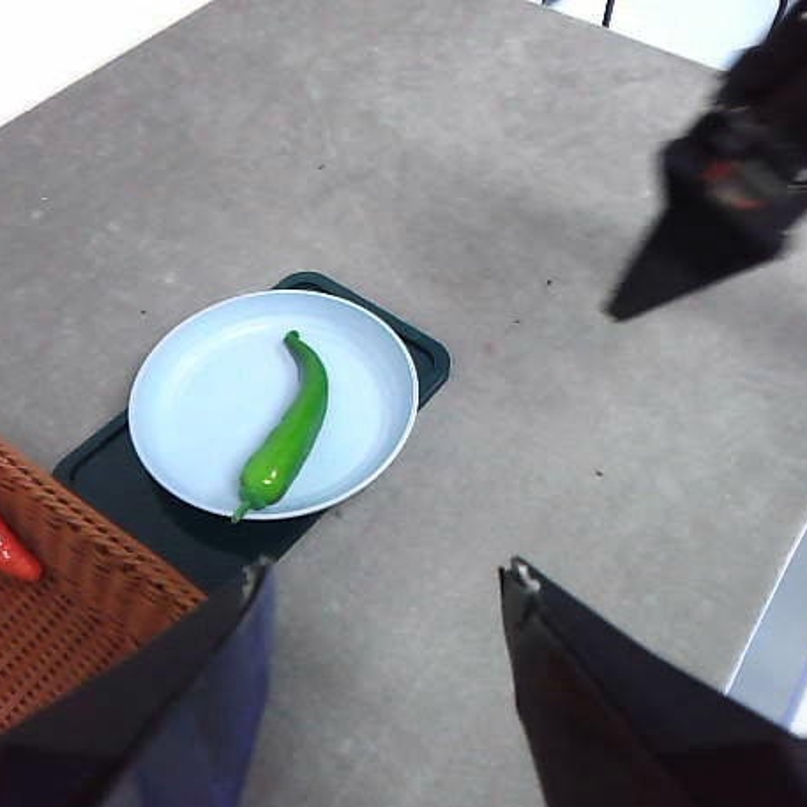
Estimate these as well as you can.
Input: Identify whether the pepper at (269,472) is left or right of the gripper in the image.
A: right
B: left
Output: B
Input: How far must the fingertips go to be at the black tray at (198,543)?
A: 232 mm
B: 411 mm
C: 131 mm
Output: B
Input: Is the gripper going to be short of the pepper at (269,472) even after moving 720 mm in the direction it points?
A: No
B: Yes
Output: A
